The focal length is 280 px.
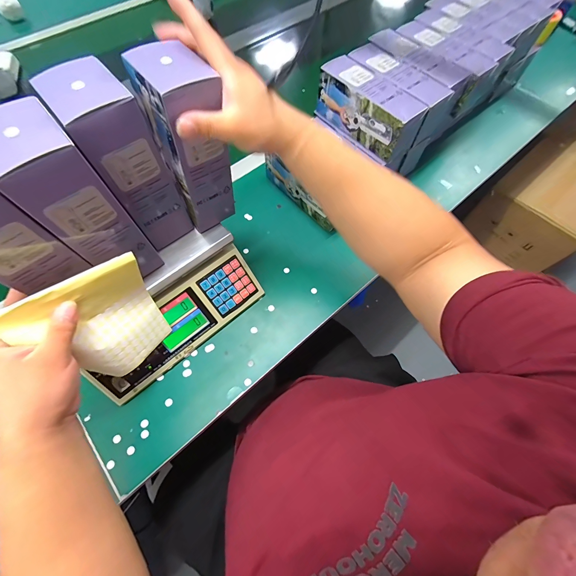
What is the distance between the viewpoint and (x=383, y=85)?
0.481m

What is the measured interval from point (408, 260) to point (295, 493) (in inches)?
11.79

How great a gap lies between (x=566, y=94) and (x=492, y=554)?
3.614ft

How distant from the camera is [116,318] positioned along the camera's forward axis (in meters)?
0.340

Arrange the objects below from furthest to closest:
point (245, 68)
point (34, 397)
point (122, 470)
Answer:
point (122, 470), point (245, 68), point (34, 397)

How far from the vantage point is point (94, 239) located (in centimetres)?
30.3

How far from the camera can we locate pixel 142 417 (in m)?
0.408

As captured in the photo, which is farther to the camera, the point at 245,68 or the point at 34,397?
the point at 245,68

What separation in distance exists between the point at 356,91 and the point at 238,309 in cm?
41.8

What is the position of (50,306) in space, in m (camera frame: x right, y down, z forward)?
(-0.237, 0.018, 0.281)

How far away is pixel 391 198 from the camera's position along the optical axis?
13.04 inches

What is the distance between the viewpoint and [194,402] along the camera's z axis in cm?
41.9

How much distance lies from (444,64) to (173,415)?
741 mm

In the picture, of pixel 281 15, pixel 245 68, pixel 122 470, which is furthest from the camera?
pixel 281 15

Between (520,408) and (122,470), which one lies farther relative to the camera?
(122,470)

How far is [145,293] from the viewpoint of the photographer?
36.8 centimetres

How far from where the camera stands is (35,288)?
29.2 centimetres

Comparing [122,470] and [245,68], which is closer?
[245,68]

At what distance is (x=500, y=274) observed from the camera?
0.894ft

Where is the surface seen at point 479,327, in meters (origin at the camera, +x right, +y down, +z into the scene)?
(0.173, 0.036, 0.255)

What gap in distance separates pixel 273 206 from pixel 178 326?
0.987 ft

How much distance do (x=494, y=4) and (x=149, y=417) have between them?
1038 mm

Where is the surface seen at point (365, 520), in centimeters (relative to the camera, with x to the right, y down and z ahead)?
(6.8, 20.4, 24.8)
